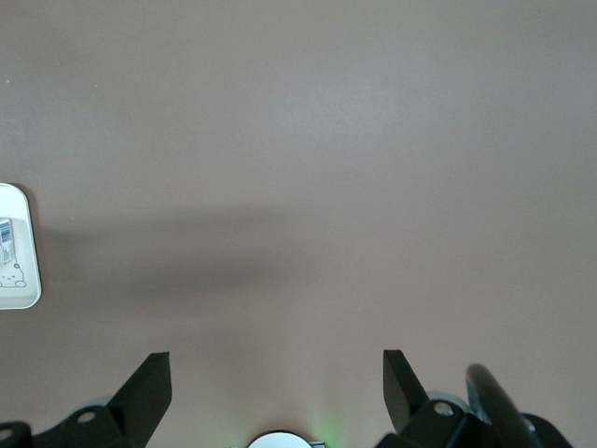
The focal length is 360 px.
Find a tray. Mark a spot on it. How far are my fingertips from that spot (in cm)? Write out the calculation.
Where the fingertips would meet: at (276, 356), depth ~ 16.4 cm
Tray: at (16, 252), depth ~ 61.6 cm
Forward = object depth - fingertip depth = 61.6 - 16.4 = 45.2 cm
Right of the fingertips ~ -47.9 cm
Down from the fingertips ~ -1.3 cm
Straight-line distance = sqrt(forward**2 + right**2 + down**2) = sqrt(45.2**2 + (-47.9)**2 + (-1.3)**2) = 65.9 cm
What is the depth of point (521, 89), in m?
0.59
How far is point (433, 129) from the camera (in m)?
0.60
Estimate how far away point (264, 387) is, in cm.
69.1
